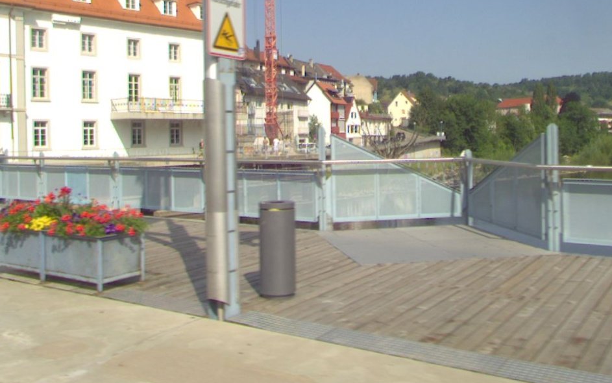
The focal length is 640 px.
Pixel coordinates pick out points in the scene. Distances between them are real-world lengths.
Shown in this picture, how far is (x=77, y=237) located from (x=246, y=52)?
7.79ft

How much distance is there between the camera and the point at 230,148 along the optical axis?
54.2m

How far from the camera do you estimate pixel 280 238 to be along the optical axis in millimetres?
5538

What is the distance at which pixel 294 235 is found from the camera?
18.4 ft

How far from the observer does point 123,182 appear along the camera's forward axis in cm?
1178

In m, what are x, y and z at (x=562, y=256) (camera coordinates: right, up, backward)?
(2.96, -0.72, -7.42)

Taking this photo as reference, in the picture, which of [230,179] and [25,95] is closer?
[25,95]

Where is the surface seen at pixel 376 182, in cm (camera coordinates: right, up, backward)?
(104, 14, -945)

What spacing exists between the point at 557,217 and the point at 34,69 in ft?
144

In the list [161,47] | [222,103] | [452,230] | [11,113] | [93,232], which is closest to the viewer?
[93,232]

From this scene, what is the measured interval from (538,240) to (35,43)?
4945cm

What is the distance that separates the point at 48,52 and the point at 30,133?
5.70 metres

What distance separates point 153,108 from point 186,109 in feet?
12.5

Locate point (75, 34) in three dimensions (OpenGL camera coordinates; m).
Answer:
(-16.93, 11.11, -46.29)

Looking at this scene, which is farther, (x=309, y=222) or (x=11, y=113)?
(x=11, y=113)

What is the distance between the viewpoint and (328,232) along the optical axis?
9214mm

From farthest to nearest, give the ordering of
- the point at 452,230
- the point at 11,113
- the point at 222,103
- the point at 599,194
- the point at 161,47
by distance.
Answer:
the point at 222,103 → the point at 161,47 → the point at 11,113 → the point at 452,230 → the point at 599,194

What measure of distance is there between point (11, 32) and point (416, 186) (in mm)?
40833

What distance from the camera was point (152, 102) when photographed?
50.4 meters

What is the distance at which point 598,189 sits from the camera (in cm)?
730

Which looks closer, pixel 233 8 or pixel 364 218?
pixel 233 8

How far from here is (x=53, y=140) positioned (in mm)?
45621

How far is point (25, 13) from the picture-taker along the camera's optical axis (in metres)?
43.5
